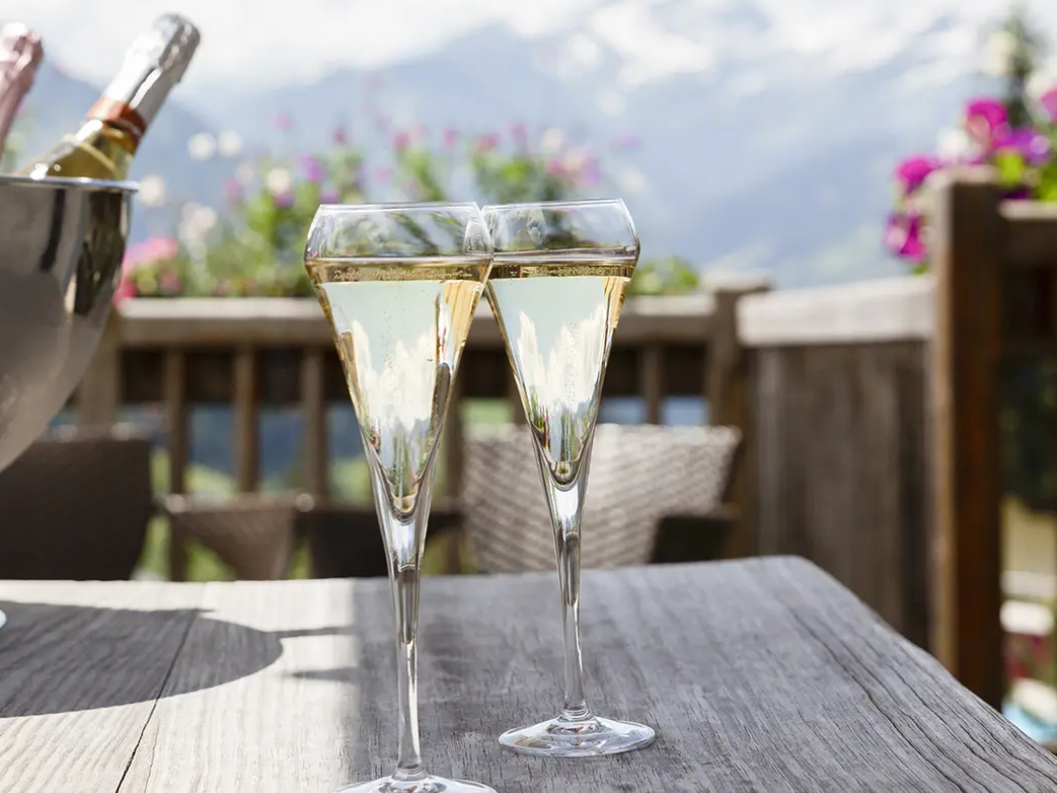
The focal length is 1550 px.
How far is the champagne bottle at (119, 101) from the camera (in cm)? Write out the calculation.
Edge pixels: (175, 13), (38, 178)
Physical size ≈ 13.4 cm
Apparent size = √((175 - 38)² + (178 - 13)²) = 214 px
Distance from the camera = focal length × physical size / apparent size = 1550 × 13.4 / 214 = 97.1 cm
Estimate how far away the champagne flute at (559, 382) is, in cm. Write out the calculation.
Edge pixels: (562, 203), (576, 756)
Physical size ≈ 22.2 cm
Apparent size = √((576 - 562)² + (756 - 203)²) = 553 px
Distance from the camera = focal length × physical size / apparent size = 1550 × 22.2 / 553 = 62.2 cm
